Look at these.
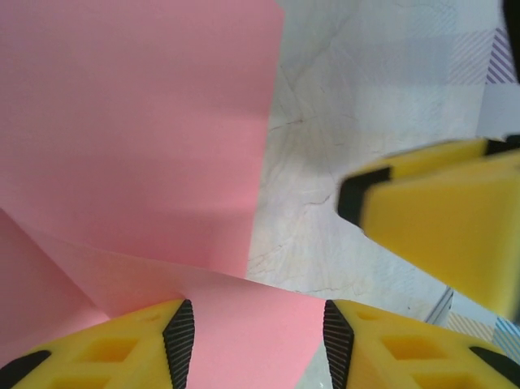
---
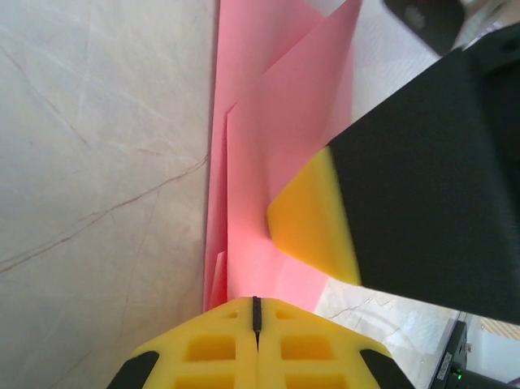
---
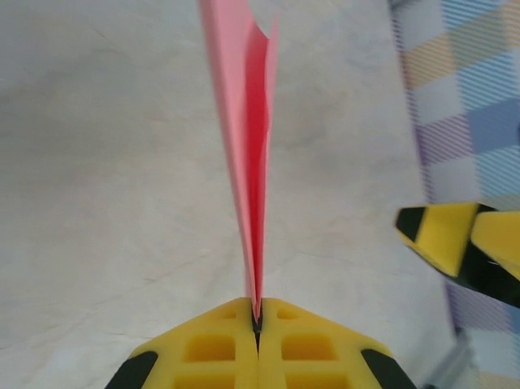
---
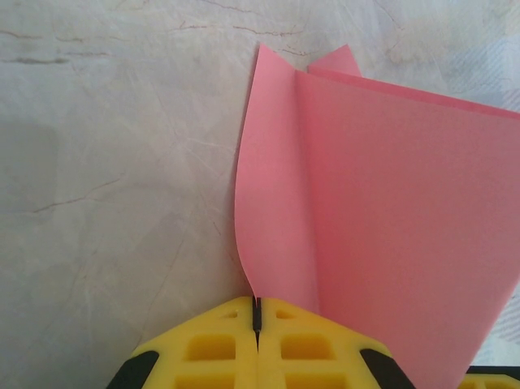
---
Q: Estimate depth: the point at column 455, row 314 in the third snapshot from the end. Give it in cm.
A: About 41.7cm.
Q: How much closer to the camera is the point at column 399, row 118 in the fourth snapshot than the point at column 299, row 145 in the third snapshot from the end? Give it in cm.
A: 3.3cm.
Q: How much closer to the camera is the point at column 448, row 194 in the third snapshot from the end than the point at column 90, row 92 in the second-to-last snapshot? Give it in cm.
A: 15.9cm.
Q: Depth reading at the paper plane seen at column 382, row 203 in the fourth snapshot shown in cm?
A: About 10.3cm.
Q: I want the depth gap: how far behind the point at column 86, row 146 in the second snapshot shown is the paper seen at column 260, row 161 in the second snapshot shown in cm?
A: About 4.2cm.
